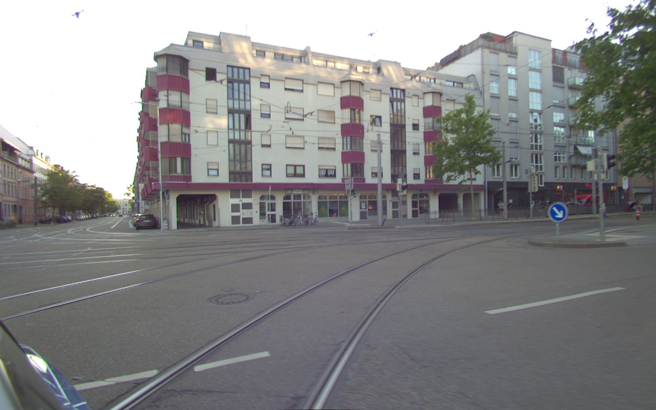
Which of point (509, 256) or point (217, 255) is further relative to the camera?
point (217, 255)

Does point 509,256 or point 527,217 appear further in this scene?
point 527,217

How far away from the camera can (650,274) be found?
21.3 ft

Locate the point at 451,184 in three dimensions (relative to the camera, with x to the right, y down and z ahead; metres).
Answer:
(14.98, -2.19, 39.64)

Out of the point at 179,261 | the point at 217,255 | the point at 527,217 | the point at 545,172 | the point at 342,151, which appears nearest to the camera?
the point at 179,261

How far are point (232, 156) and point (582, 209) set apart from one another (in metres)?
34.1

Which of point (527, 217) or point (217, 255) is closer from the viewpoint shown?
point (217, 255)

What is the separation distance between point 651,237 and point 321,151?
2624 cm

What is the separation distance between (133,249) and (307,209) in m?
22.3

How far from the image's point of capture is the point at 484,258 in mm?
8800

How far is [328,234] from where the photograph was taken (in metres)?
17.8

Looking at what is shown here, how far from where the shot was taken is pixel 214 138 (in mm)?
30642

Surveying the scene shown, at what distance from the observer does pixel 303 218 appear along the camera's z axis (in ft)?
96.4

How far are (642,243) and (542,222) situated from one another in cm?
1326

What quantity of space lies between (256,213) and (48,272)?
23.2 m

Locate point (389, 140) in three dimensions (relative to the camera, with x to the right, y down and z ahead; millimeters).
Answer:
(7361, -6807, 37746)

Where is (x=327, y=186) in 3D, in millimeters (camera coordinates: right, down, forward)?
(407, -1666, 33389)

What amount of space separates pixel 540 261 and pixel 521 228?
11748 mm

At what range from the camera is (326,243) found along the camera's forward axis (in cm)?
1337

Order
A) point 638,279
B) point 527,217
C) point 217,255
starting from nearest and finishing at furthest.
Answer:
point 638,279, point 217,255, point 527,217

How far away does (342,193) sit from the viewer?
116 feet

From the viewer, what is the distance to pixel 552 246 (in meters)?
10.8

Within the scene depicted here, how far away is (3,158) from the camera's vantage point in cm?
5736
